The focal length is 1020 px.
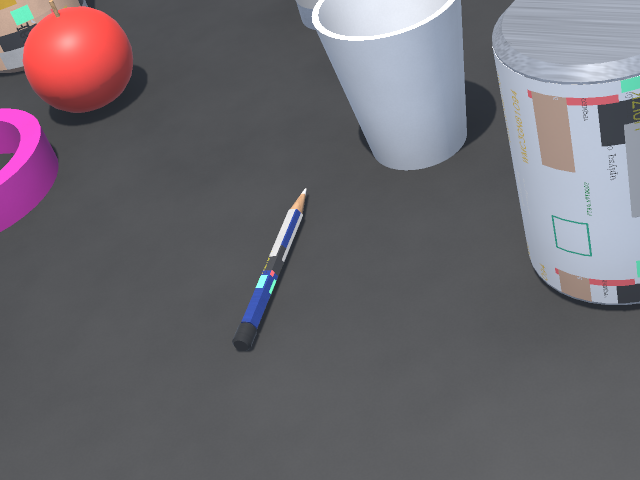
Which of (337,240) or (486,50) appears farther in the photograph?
(486,50)

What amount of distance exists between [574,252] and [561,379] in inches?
1.86

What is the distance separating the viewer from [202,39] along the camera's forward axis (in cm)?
65.6

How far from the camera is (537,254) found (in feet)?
1.32

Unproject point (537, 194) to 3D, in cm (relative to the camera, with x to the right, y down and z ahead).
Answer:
(8.0, -1.7, 37.4)

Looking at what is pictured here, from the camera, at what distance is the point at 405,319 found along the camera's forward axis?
16.47 inches

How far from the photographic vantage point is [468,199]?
0.47 metres

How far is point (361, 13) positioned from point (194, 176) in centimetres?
12.4

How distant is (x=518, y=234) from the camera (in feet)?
1.44

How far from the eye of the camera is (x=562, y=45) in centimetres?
33.8

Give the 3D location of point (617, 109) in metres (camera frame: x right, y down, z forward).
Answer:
(0.097, -0.042, 0.331)

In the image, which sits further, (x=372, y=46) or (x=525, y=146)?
(x=372, y=46)

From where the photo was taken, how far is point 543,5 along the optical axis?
36.1 cm

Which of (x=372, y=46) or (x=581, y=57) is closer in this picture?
(x=581, y=57)

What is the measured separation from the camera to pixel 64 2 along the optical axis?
0.68 m

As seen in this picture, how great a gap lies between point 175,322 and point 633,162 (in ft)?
0.70

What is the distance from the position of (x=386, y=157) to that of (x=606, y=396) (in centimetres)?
17.7

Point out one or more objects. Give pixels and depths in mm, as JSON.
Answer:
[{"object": "pencil", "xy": [269, 277], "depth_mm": 449}]
